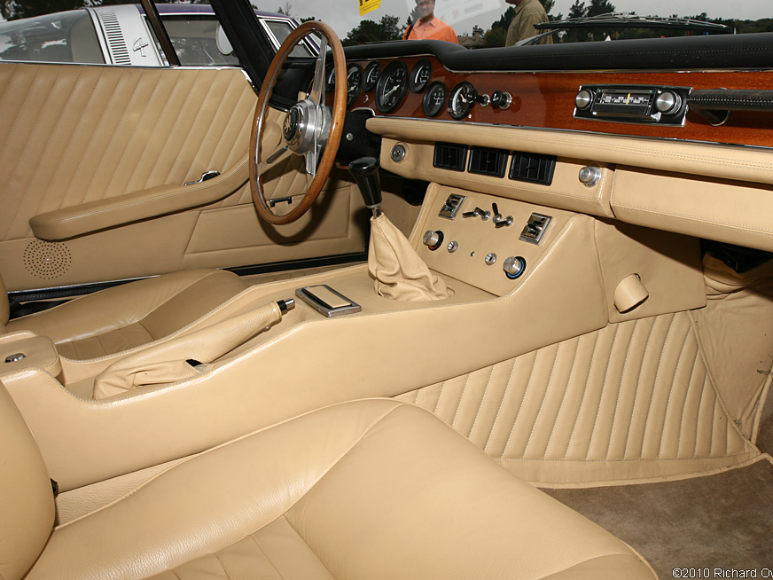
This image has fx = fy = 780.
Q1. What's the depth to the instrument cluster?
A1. 1.53 m

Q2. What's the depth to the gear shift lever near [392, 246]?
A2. 1.27 m

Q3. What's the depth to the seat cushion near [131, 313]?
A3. 1.50 m

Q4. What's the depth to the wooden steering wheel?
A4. 1.40 m

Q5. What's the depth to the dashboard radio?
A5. 1.10 m

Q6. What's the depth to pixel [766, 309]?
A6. 1.53 m

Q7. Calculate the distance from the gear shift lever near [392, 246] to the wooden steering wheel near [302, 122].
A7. 0.31 m

